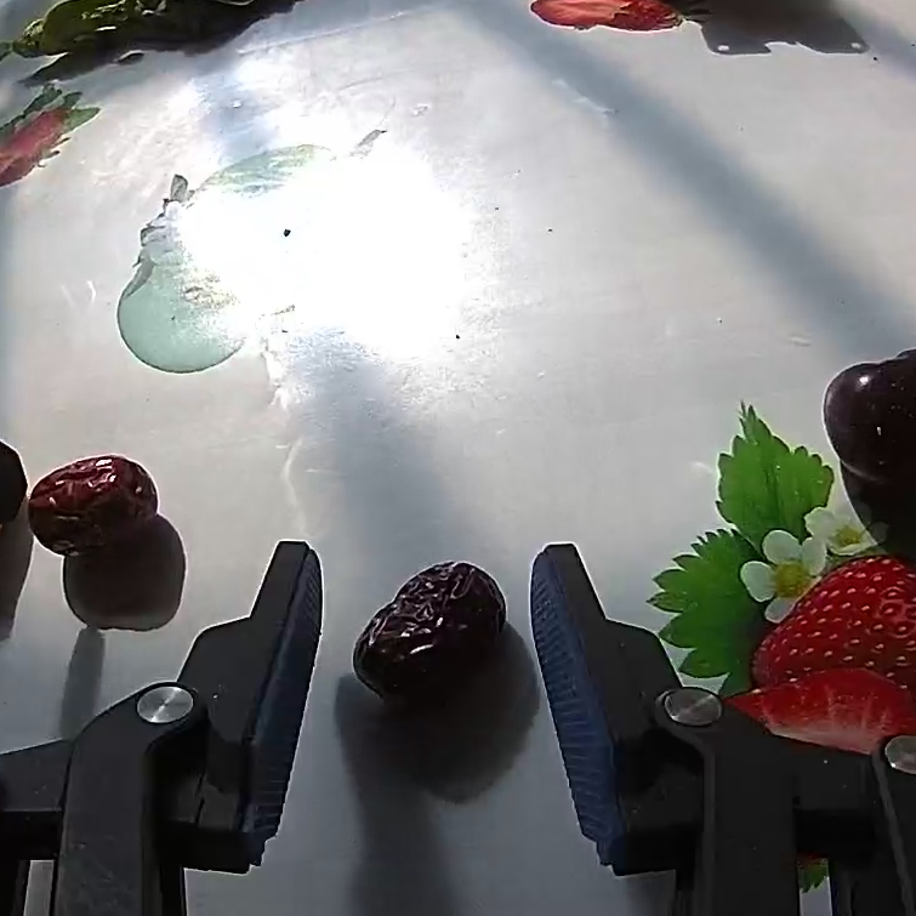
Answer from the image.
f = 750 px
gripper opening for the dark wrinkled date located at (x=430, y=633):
19 mm.
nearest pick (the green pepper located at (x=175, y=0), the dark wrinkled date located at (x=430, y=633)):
The dark wrinkled date.
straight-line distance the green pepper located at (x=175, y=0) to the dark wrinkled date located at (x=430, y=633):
317 mm.
